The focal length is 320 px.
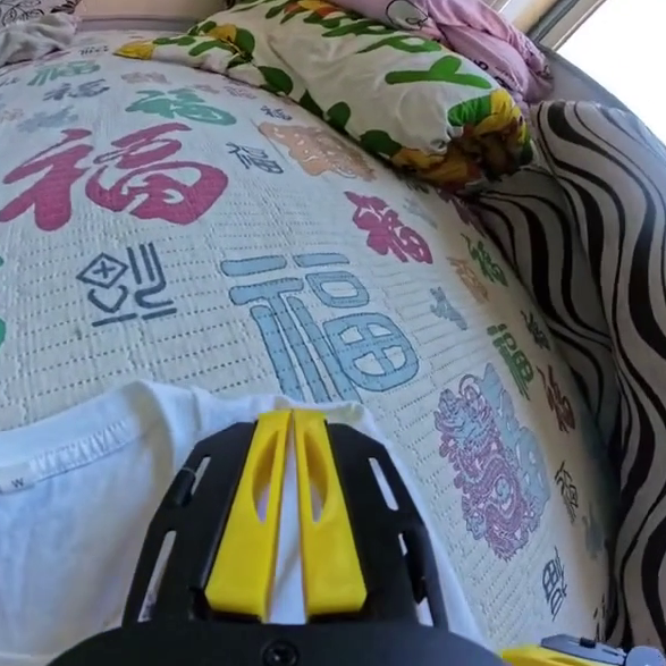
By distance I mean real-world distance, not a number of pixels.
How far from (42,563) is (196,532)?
12.0 cm

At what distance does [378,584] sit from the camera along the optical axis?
54 mm

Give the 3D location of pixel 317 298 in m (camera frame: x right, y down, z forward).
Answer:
(-0.013, -0.029, 0.276)

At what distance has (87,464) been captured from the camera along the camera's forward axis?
12.1 centimetres

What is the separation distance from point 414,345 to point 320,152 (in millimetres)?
372

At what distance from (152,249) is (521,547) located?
430mm

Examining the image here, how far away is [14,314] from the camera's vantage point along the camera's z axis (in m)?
0.143

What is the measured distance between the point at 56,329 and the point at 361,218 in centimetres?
35.9

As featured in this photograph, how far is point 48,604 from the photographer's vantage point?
0.071 m

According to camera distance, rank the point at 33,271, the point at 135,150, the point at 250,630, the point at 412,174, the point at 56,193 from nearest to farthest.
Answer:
the point at 250,630 < the point at 33,271 < the point at 56,193 < the point at 135,150 < the point at 412,174

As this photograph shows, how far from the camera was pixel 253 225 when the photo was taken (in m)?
0.296

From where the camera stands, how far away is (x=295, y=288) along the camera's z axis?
0.890 ft

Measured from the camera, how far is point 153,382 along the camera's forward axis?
16.2 centimetres

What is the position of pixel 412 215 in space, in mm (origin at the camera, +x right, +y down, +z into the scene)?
(131, -196, 512)

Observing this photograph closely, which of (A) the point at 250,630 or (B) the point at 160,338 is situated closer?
(A) the point at 250,630

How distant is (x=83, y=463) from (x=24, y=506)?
0.040 metres

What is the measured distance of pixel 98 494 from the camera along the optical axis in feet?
0.381

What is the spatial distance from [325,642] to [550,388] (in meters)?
0.575

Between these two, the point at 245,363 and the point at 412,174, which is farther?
the point at 412,174

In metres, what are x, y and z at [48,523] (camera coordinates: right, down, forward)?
(-0.137, 0.084, 0.094)

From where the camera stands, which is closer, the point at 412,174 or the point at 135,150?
the point at 135,150

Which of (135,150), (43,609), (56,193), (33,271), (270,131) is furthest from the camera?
(270,131)

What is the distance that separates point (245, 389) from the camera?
0.194 metres
